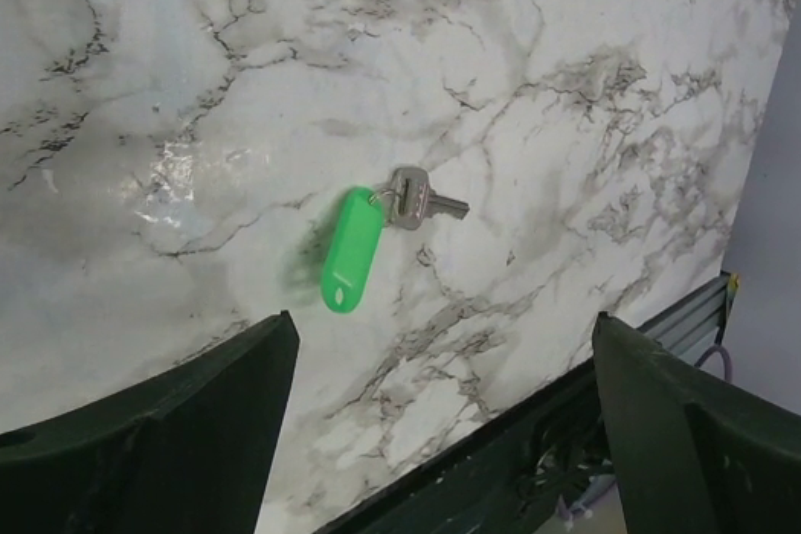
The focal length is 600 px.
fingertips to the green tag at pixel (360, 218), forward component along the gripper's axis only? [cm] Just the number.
7.2
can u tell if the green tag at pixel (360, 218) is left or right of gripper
left
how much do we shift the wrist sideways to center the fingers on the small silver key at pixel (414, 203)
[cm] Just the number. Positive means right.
-1.5
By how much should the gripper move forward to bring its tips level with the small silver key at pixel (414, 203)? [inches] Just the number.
3.6
